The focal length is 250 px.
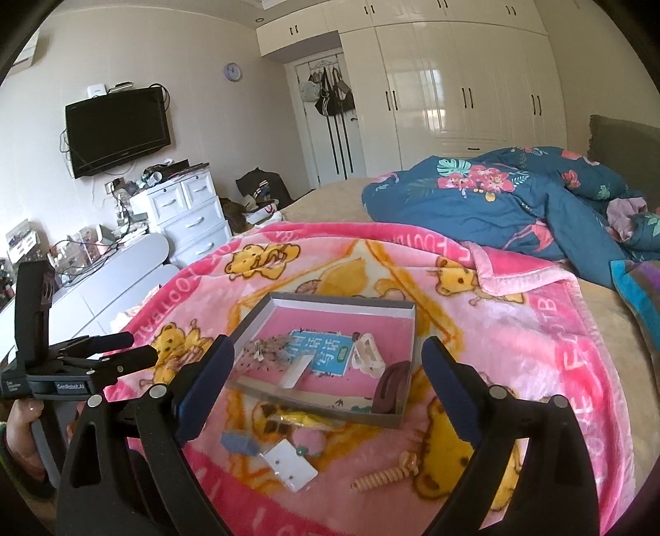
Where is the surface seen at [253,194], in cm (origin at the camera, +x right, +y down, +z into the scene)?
(-67.9, -70.3, 217.9)

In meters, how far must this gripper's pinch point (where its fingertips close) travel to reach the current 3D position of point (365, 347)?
0.258

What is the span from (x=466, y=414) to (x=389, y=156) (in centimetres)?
278.8

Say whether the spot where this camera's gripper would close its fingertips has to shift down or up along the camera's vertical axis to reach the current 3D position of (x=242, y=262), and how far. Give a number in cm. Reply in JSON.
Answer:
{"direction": "up", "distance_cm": 6.3}

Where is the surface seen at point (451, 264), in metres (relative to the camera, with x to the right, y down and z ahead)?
(0.285, -0.015, 0.539)

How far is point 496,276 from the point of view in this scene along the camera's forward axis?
45.4cm

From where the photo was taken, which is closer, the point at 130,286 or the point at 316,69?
the point at 130,286

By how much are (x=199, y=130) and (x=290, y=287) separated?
6.321 feet

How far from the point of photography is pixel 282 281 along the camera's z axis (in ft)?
2.063

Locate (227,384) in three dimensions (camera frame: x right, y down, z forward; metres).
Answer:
(-0.161, 0.180, 0.352)

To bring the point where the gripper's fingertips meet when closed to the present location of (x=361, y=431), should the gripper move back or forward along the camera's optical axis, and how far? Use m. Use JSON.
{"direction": "forward", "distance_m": 0.145}

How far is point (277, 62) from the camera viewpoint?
249.0 cm

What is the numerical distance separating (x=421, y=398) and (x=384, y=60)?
2852mm

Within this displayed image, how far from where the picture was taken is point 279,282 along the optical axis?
2.058 feet

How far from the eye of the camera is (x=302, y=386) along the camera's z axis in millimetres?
352

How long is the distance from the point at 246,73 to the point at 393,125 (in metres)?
1.736

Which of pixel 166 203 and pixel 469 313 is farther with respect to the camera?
pixel 166 203

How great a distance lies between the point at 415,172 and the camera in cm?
73.8

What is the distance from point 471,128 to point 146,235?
2.859 metres

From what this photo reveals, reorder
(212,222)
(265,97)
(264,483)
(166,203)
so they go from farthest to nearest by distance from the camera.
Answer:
(265,97) > (212,222) > (166,203) > (264,483)

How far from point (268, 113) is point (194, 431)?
3.204m

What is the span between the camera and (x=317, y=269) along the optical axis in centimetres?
65.3

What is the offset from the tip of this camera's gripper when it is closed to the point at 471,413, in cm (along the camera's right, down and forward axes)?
(4.6, 1.1, -6.5)

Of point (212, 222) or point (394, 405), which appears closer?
point (394, 405)

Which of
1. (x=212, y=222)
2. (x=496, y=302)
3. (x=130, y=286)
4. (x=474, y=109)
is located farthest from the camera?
(x=474, y=109)

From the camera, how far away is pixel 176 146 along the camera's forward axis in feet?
5.011

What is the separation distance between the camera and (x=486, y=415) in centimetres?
6.0
